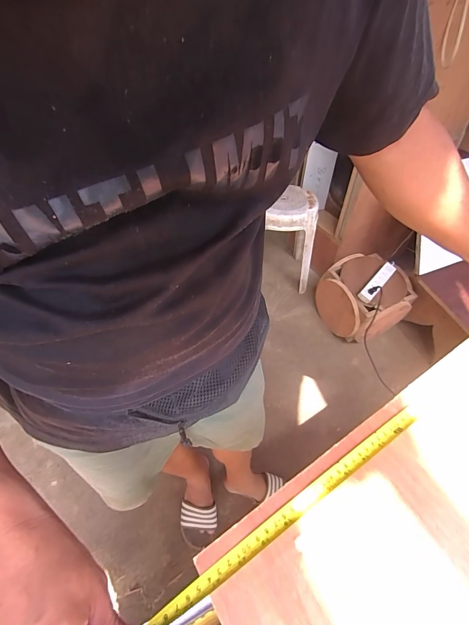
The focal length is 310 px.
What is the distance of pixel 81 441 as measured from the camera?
39.7 cm

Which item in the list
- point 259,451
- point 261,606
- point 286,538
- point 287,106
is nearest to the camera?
point 287,106

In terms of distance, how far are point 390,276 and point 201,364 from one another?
1.27 metres

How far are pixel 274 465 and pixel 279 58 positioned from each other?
1.18 m

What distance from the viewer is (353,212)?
1.41 meters

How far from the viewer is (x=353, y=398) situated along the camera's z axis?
1.28 metres

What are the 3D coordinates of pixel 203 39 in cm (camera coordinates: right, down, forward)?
(-1.6, -14.2, 15.9)

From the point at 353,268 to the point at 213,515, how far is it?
43.49 inches

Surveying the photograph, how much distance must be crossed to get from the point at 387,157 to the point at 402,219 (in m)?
0.08

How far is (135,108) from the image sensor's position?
159 mm

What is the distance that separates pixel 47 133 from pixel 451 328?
1454 mm

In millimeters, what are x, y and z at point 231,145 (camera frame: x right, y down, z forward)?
(-2, -100, 183)

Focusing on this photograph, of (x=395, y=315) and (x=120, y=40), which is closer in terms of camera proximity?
(x=120, y=40)

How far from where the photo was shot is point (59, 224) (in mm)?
162

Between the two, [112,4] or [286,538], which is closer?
[112,4]

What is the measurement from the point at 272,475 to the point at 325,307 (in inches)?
29.60

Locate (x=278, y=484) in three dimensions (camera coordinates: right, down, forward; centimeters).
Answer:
(15.3, 60.1, 106.7)

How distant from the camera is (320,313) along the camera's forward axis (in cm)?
147.9

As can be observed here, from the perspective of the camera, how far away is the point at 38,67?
136 mm

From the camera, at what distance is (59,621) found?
193 mm

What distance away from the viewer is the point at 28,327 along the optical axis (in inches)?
8.32

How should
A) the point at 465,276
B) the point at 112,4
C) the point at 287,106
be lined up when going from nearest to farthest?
1. the point at 112,4
2. the point at 287,106
3. the point at 465,276

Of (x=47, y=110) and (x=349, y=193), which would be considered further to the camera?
(x=349, y=193)
